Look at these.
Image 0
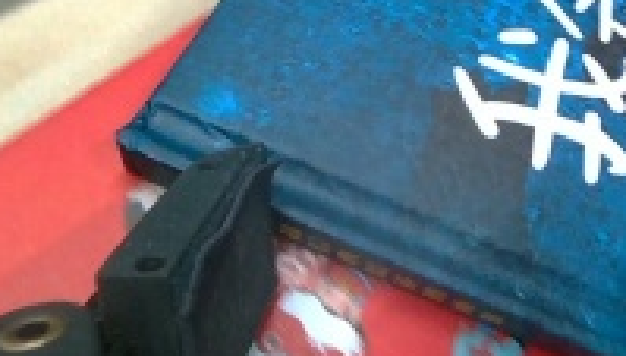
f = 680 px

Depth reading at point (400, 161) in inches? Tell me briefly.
The z-distance from the camera to point (400, 161) is 3.8 inches.

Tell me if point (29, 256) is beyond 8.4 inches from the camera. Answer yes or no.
no

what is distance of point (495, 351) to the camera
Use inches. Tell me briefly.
The camera sees point (495, 351) at a depth of 4.1 inches.

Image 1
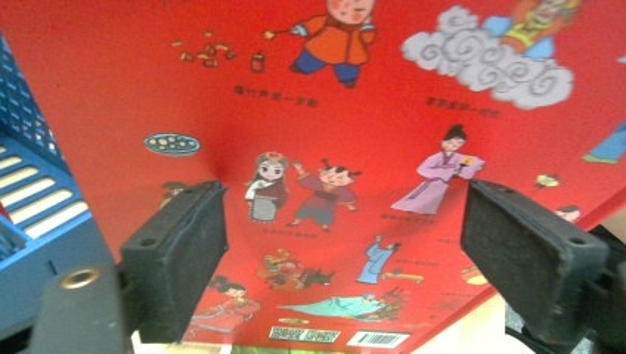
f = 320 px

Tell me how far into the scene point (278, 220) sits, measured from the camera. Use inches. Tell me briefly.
Along the camera's viewing axis, point (278, 220) is 4.0 inches out.

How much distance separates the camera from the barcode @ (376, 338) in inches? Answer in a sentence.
From the viewpoint of this photo, the barcode @ (376, 338) is 7.9 inches away.

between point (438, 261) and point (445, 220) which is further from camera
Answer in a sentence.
Between point (438, 261) and point (445, 220), the more distant from the lens is point (438, 261).

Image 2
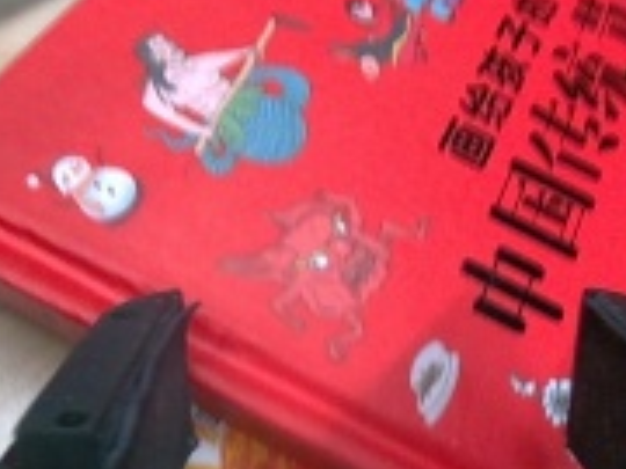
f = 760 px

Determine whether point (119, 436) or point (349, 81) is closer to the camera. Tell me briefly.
Depth-wise, of point (119, 436) and point (349, 81), the nearer is point (119, 436).

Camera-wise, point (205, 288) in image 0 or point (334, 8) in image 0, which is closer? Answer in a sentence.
Between point (205, 288) in image 0 and point (334, 8) in image 0, the one more in the foreground is point (205, 288) in image 0.

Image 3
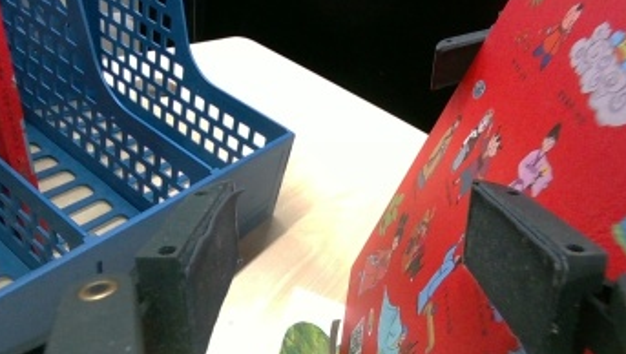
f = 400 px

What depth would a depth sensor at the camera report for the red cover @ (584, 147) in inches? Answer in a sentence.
The distance between the lens and the red cover @ (584, 147) is 4.3 inches.

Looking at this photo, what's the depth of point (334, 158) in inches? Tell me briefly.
Point (334, 158) lies at roughly 18.4 inches from the camera.

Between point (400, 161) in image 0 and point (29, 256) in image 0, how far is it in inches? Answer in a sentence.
Point (29, 256) in image 0 and point (400, 161) in image 0 are 2.1 inches apart.

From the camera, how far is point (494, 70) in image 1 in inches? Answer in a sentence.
Point (494, 70) in image 1 has a depth from the camera of 3.0 inches.

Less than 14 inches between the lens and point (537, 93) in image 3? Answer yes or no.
yes

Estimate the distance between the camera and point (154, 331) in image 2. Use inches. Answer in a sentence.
Point (154, 331) in image 2 appears at a camera distance of 3.4 inches.

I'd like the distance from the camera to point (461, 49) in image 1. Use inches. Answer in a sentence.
The distance from the camera to point (461, 49) in image 1 is 2.9 inches.

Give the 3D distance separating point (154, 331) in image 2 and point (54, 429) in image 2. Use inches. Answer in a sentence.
The distance of point (154, 331) in image 2 from point (54, 429) in image 2 is about 0.8 inches.

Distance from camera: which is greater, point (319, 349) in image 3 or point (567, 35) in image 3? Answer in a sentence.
As for point (319, 349) in image 3 and point (567, 35) in image 3, the farther away is point (319, 349) in image 3.

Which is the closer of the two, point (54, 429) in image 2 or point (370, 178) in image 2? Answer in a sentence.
Looking at point (54, 429) in image 2 and point (370, 178) in image 2, what sits nearer the lens is point (54, 429) in image 2.

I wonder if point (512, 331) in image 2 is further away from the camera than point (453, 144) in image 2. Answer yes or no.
no

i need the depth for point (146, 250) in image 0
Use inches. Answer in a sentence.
From where the picture was taken, point (146, 250) in image 0 is about 2.7 inches away.

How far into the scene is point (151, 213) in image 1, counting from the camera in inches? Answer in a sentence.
The picture puts point (151, 213) in image 1 at a depth of 3.8 inches.

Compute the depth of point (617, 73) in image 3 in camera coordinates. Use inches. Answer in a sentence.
The camera is separated from point (617, 73) in image 3 by 4.2 inches.

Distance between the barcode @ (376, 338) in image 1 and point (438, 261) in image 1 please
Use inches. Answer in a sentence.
The estimated distance from point (438, 261) in image 1 to the barcode @ (376, 338) in image 1 is 4.0 inches.

